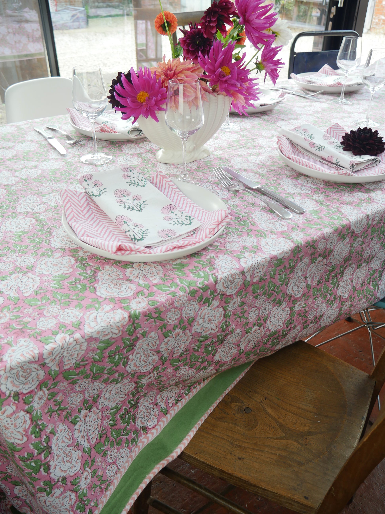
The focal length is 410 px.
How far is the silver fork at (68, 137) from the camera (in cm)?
120.0
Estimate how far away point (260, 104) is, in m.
1.43
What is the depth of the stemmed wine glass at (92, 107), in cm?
98.2
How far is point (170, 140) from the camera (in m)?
1.03
